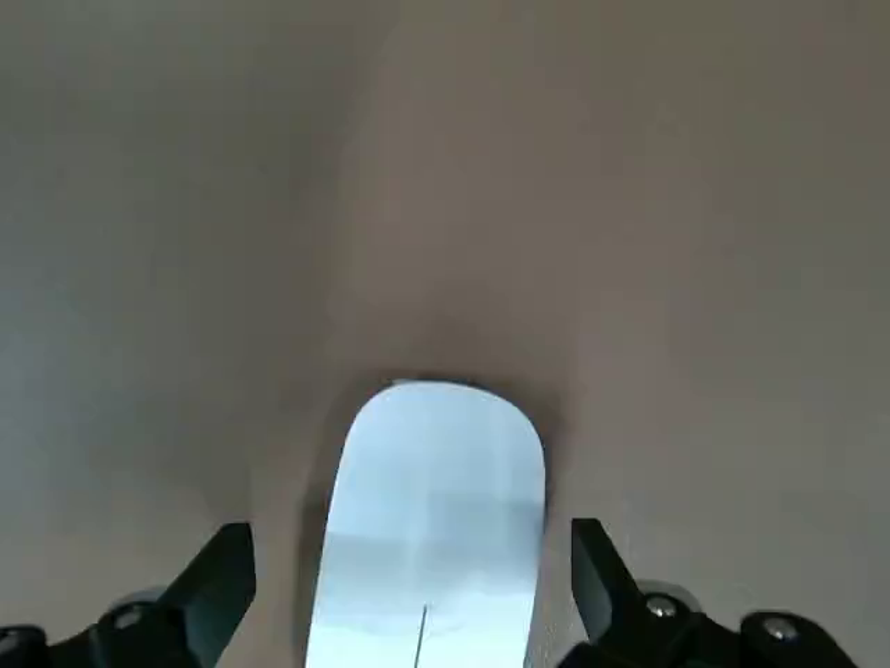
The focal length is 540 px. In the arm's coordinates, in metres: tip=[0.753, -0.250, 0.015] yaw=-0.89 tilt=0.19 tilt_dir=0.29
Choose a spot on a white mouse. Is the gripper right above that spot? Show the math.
White mouse: at (433, 508)
Going straight down, the gripper lands at: (417, 525)
Offset right in the picture ≈ 0.004 m
Offset up in the picture ≈ 0.008 m
Picture right, in the arm's axes = (cos(yaw), sin(yaw)) = (cos(-0.89), sin(-0.89)) = (0.629, -0.777)
Picture up, in the arm's axes = (-sin(yaw), cos(yaw)) = (0.777, 0.629)
Move = offset right × picture right + offset up × picture up = 0.004 × (0.629, -0.777) + 0.008 × (0.777, 0.629) = (0.009, 0.002) m
Goal = tip + move = (0.753, -0.250) + (0.009, 0.002) = (0.762, -0.248) m
Distance to move = √(0.009² + 0.002²) = 0.009 m
Lined up (within 0.02 m)? 0.009 < 0.02, so yes
